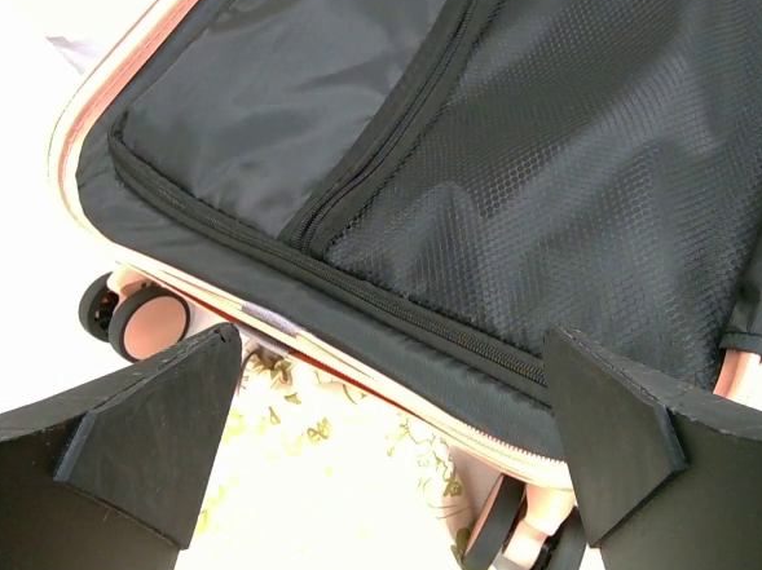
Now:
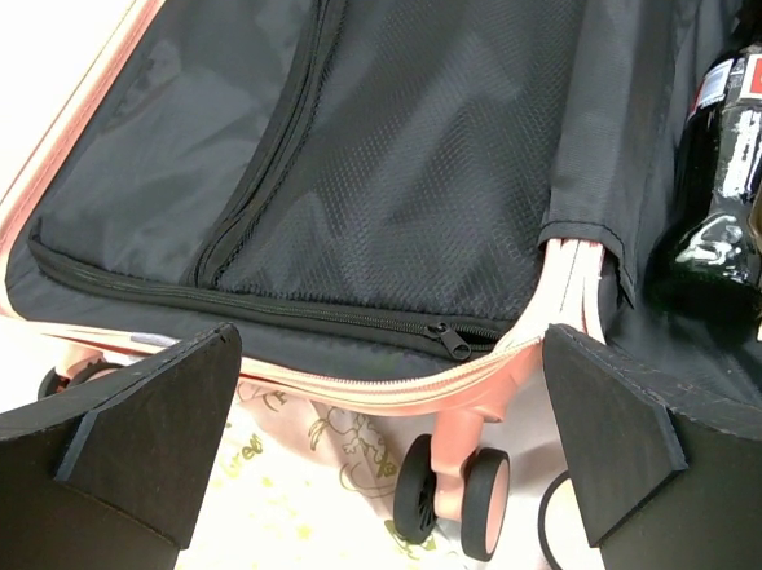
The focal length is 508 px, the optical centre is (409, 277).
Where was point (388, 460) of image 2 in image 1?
[455, 480]
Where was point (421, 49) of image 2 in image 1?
[604, 54]
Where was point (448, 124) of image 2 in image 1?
[627, 159]
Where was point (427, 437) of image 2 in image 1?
[518, 480]
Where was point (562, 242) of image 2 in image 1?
[761, 360]
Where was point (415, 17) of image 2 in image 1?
[603, 11]
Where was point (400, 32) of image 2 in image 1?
[581, 23]
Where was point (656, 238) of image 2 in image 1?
out of view
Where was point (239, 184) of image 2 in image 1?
[359, 139]
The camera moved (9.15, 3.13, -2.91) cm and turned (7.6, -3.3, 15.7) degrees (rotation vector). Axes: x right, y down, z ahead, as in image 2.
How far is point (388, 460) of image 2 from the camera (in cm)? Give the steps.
Match in image 1: (455, 480)
Lens distortion: small
Corrected for the turn = (455, 480) rotated by (-7.6, 3.3, -15.7) degrees = (555, 539)
Disparity in x = 555 - 388 = 167 px
Pixels from centre = 555 - 409 = 146 px
Depth = (focal length * move right - pixels from centre * move ahead) / disparity = (508 * 9.15 - 146 * (-2.91)) / 167 = (4648.2 - (-424.86)) / 167 = 5073.06 / 167 = 30.4 cm
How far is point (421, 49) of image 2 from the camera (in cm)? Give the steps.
Match in image 1: (604, 54)
Lens distortion: small
Corrected for the turn = (604, 54) rotated by (-7.6, 3.3, -15.7) degrees = (569, 80)
Disparity in x = 569 - 421 = 148 px
Pixels from centre = 569 - 409 = 160 px
Depth = (focal length * move right - pixels from centre * move ahead) / disparity = (508 * 9.15 - 160 * (-2.91)) / 148 = (4648.2 - (-465.6)) / 148 = 5113.8 / 148 = 34.6 cm
